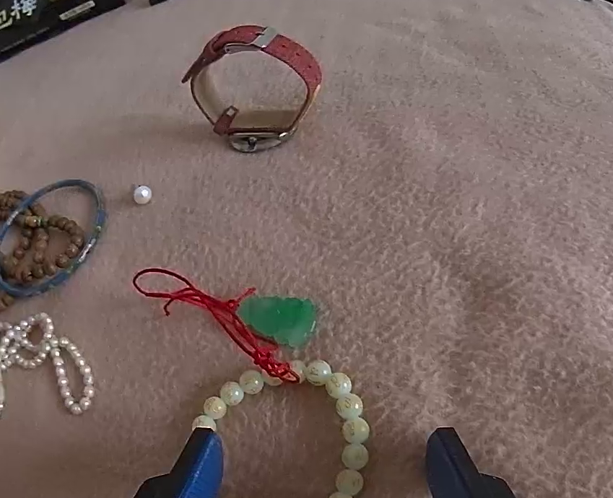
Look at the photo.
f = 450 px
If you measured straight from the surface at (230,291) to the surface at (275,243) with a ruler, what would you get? 2.5 cm
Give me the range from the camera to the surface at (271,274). 16.0 cm
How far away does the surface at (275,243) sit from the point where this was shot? 16.8 cm
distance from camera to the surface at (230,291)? 15.8 cm
